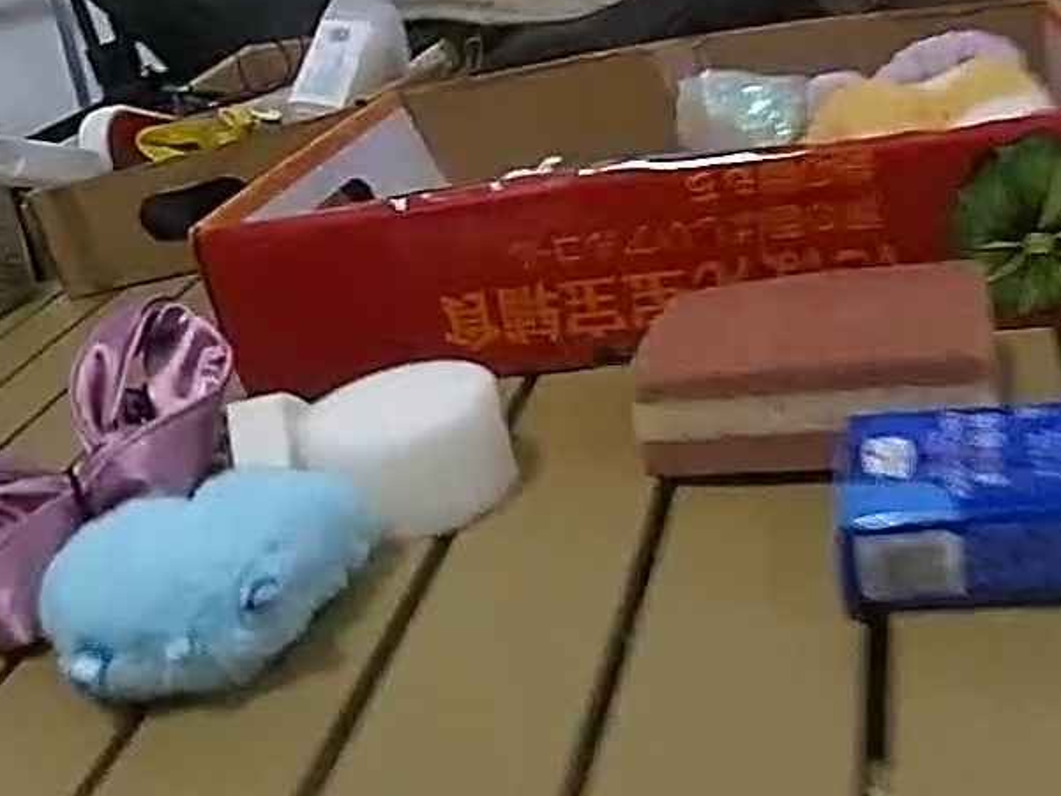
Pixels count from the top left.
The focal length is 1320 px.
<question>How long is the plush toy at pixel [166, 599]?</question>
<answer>9.0cm</answer>
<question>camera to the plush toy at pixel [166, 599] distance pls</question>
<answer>30.9cm</answer>
